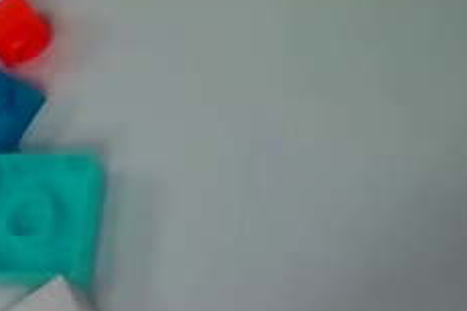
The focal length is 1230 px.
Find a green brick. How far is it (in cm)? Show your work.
Location: (31, 228)
Edges: (26, 286), (34, 156)
Size in the image = √((34 - 26)² + (286 - 156)²) = 130 px
True size ≈ 3.3 cm
Depth = focal length × true size / size in the image = 1230 × 3.3 / 130 = 31.2 cm
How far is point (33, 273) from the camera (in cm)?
30.0
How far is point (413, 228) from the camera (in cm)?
29.5
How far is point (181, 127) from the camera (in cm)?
32.2
